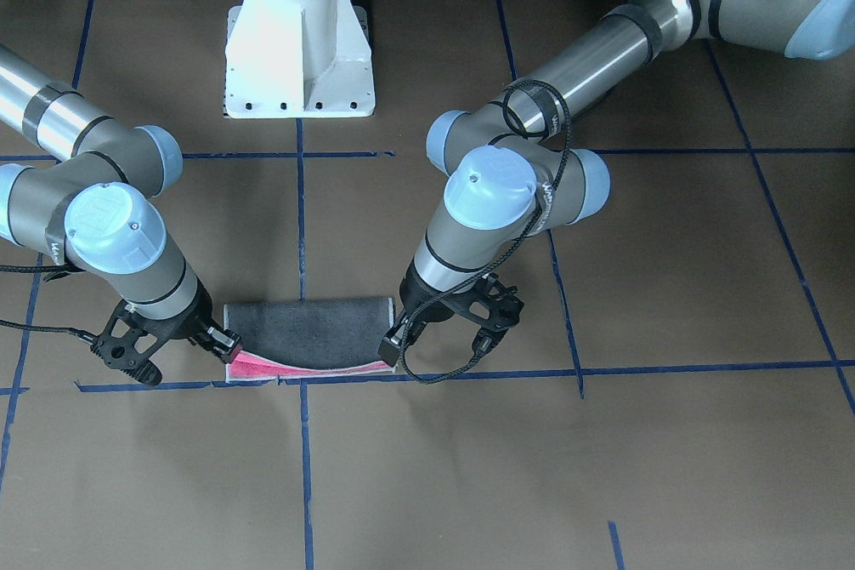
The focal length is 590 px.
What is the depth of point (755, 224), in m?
0.972
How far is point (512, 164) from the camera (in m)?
0.547
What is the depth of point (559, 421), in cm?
82.4
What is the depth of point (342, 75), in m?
1.054
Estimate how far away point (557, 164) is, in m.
0.593
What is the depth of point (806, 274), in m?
0.945
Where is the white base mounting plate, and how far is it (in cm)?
(284, 58), 100.7 cm
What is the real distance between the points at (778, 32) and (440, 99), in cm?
51.3
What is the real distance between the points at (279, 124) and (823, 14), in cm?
73.8
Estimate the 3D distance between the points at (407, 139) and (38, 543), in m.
0.815
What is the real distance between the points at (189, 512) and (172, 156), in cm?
44.4
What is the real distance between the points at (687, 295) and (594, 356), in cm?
19.8
